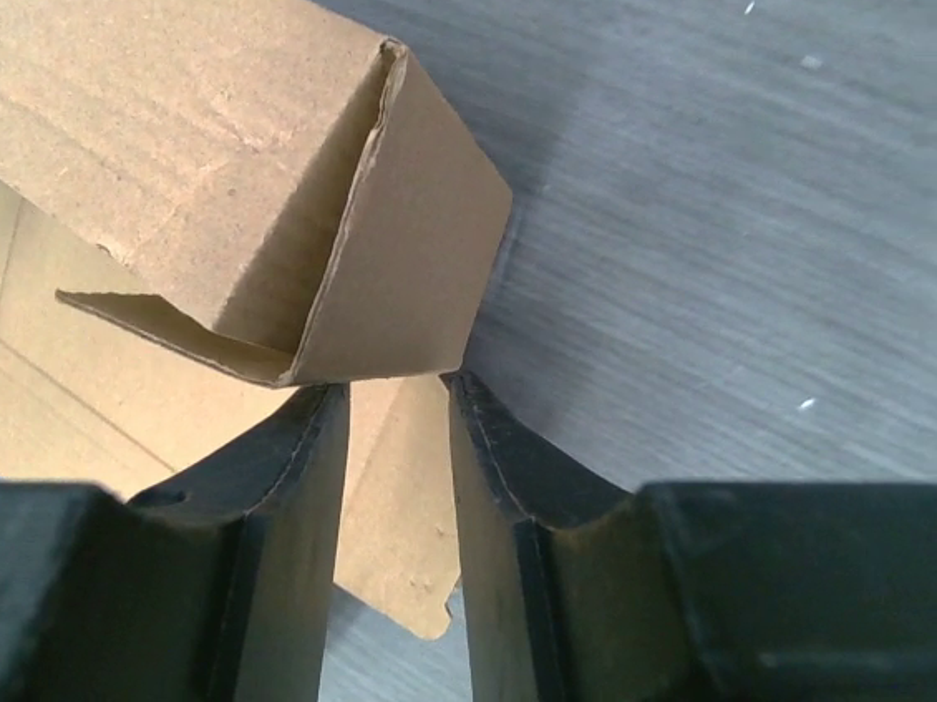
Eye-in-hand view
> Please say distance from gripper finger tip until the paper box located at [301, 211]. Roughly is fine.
Close to 60mm.
